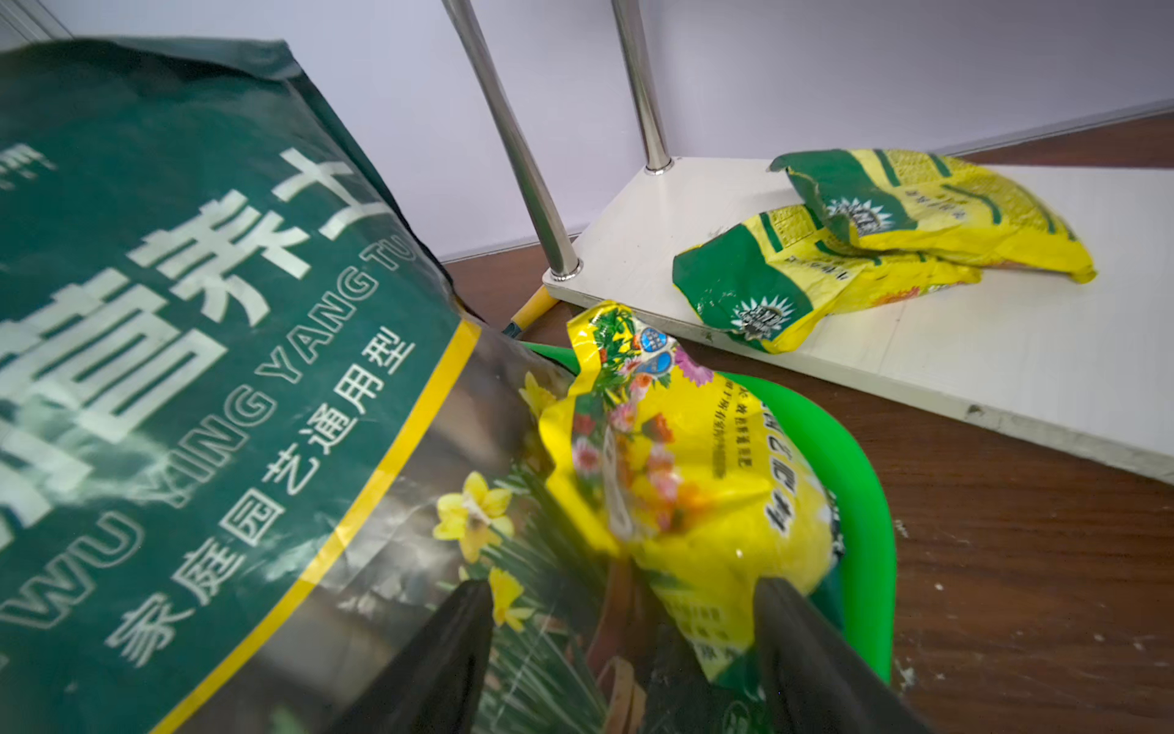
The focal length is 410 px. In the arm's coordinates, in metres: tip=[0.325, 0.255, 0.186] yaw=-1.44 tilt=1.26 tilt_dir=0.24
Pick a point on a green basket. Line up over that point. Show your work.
Green basket: pixel (870, 495)
Where the gripper would land: (709, 715)
Gap right in the image ≈ 0.085 m
Gap up in the image ≈ 0.049 m
Image right, in the arm's axes = (cos(yaw), sin(yaw)) = (cos(-1.44), sin(-1.44)) = (0.130, -0.991)
Image up, in the arm's axes = (-sin(yaw), cos(yaw)) = (0.991, 0.130)
Move = gap right × image right + gap up × image up = 0.085 × (0.130, -0.991) + 0.049 × (0.991, 0.130) = (0.060, -0.078) m
New position = tip + move = (0.325, 0.255) + (0.060, -0.078) = (0.385, 0.177) m
Distance to move = √(0.060² + (-0.078)²) = 0.098 m
Lined up to begin with (within 0.02 m)? 0.098 ≥ 0.02, so no
